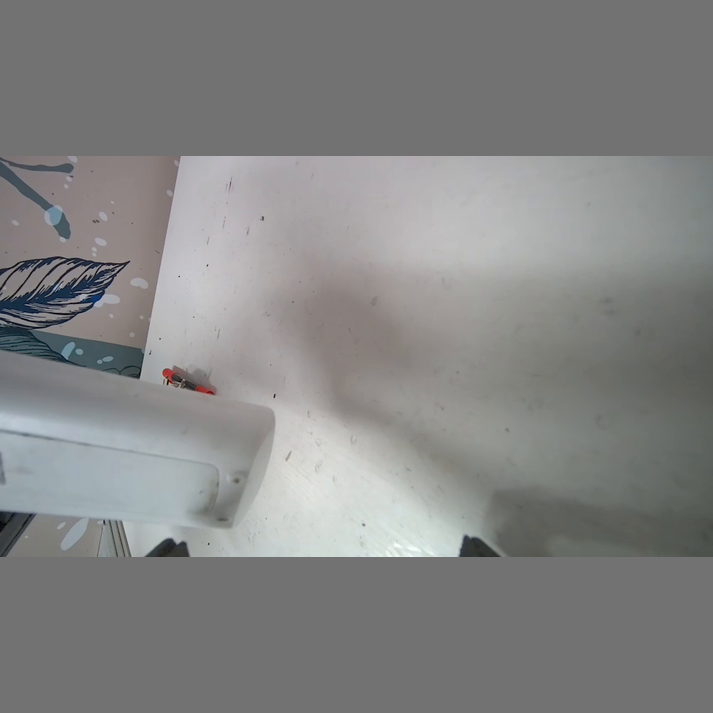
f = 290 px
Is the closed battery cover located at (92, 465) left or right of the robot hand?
left
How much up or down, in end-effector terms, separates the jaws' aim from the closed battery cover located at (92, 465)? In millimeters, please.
34 millimeters up
